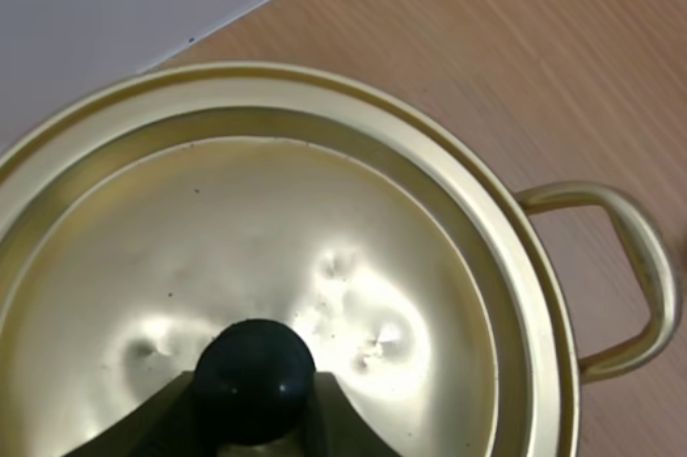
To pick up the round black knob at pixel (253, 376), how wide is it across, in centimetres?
2.6

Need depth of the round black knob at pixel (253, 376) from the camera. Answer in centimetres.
10.8

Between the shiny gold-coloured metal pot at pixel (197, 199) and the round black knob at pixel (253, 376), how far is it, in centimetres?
5.0

